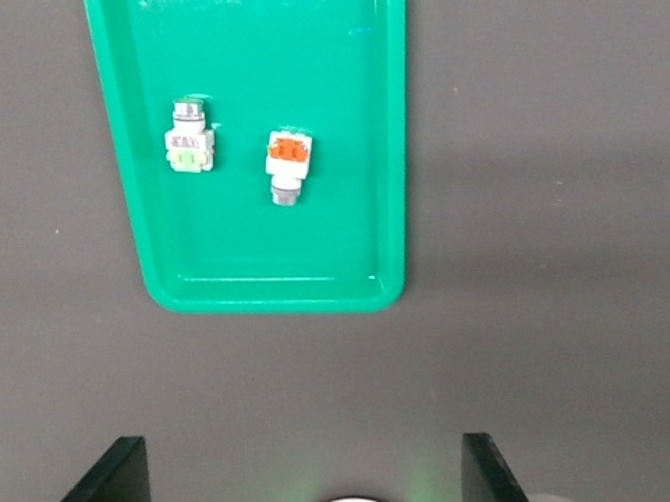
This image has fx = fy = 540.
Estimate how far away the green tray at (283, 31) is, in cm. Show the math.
True span ~ 26.8 cm
Edges: (112, 128), (404, 121)
Span in pixels = sqrt((404 - 112)**2 + (128 - 121)**2) = 292 px
Distance = focal length * true span / span in pixels = 540 * 26.8 / 292 = 49.6 cm
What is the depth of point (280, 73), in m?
0.49
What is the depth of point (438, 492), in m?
0.69
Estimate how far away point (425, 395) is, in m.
0.62
